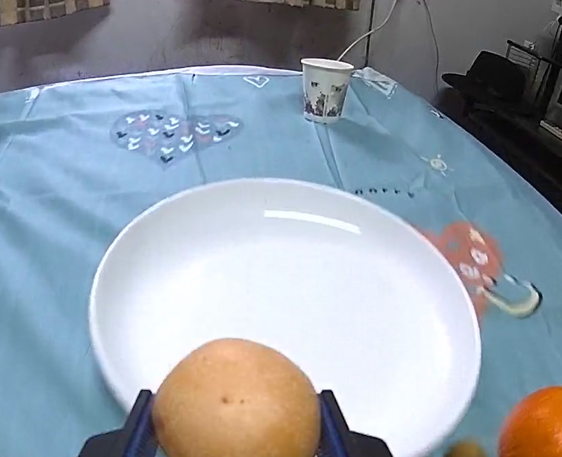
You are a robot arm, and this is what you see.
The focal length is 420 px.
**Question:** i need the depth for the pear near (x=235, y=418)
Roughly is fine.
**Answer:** 9cm

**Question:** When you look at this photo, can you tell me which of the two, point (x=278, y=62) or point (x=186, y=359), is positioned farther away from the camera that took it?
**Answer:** point (x=278, y=62)

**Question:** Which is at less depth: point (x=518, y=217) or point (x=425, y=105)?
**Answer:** point (x=518, y=217)

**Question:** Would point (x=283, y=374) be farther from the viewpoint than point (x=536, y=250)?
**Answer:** no

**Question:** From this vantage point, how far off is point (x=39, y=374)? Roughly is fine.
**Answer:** 22cm

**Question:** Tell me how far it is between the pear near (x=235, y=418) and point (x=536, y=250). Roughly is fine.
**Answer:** 42cm

